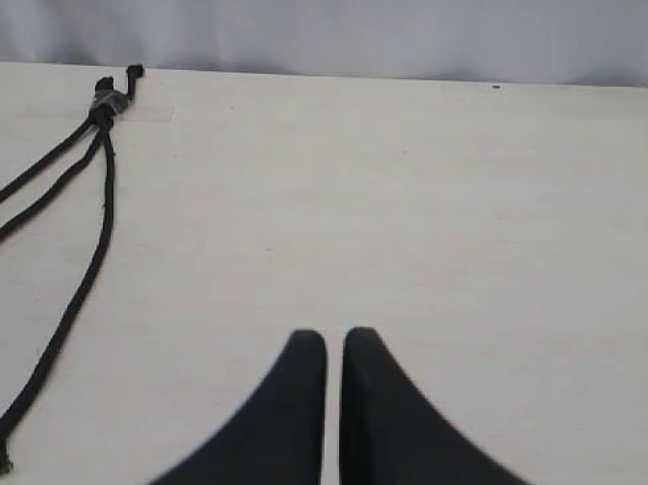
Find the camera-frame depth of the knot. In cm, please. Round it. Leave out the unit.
59
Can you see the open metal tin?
No.
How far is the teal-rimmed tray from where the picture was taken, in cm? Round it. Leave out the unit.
Teal-rimmed tray not found.
